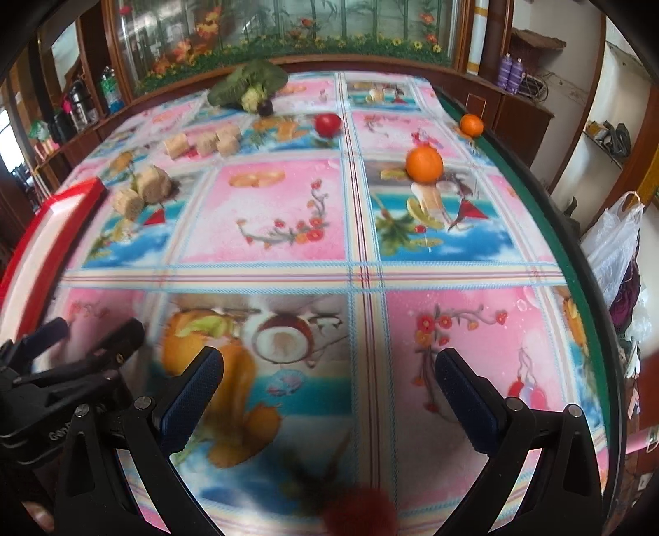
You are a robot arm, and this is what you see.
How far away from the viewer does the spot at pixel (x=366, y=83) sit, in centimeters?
37.0

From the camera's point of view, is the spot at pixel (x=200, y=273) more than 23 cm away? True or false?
false

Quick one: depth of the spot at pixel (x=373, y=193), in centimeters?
20.0

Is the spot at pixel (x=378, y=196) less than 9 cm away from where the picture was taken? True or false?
false

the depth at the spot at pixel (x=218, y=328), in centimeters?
13.6

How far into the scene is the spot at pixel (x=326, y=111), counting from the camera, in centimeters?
31.4

